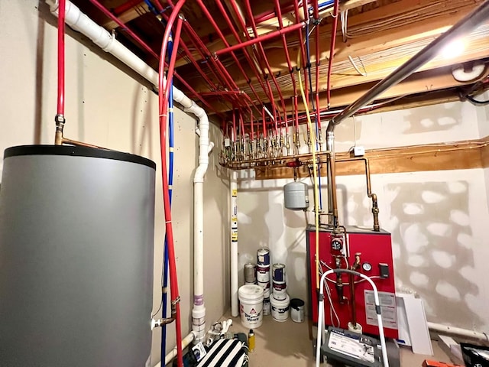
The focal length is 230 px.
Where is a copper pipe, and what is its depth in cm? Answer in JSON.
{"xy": [276, 159], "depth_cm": 212.2}
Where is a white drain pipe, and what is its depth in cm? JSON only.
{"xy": [234, 244], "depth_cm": 237.3}
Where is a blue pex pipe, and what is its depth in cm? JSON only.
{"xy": [170, 196], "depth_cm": 137.5}
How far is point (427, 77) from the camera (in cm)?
190.0
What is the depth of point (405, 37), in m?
1.41
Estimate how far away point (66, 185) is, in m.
0.79
